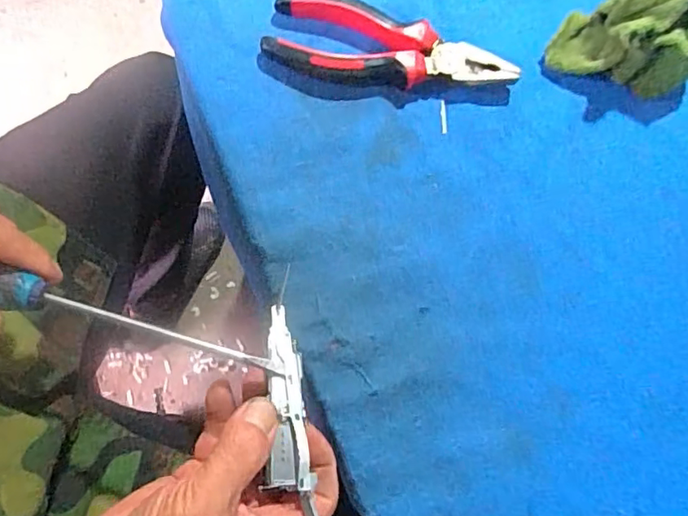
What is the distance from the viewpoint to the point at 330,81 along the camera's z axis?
0.366 meters

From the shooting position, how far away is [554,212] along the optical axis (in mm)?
375

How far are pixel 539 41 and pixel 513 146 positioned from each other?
0.077m

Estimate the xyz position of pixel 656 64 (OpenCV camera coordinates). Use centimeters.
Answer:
(19.0, -12.0, 37.6)

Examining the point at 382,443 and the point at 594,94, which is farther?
the point at 594,94

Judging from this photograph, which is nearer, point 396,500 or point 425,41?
point 396,500

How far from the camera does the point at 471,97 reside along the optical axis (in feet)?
1.249

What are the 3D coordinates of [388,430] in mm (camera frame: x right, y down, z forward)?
(24, 96, 329)

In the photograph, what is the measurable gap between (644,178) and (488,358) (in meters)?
0.159

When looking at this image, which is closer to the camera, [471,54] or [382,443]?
[382,443]

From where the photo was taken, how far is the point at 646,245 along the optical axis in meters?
0.380

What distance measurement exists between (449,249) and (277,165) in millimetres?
117

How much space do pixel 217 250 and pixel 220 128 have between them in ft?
1.971

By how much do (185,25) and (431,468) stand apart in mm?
314

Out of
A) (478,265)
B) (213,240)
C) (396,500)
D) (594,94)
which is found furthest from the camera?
(213,240)

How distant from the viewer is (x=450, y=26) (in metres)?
0.393

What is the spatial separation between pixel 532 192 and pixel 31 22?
3.365 ft

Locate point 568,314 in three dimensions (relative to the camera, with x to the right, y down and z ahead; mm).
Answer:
(131, 33, 361)

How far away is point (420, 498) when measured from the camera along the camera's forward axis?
32.5cm

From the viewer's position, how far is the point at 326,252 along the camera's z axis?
1.128ft

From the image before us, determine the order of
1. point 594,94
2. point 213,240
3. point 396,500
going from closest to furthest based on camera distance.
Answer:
point 396,500
point 594,94
point 213,240

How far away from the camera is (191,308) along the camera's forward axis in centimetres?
93.6

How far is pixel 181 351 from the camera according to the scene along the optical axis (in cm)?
91.5
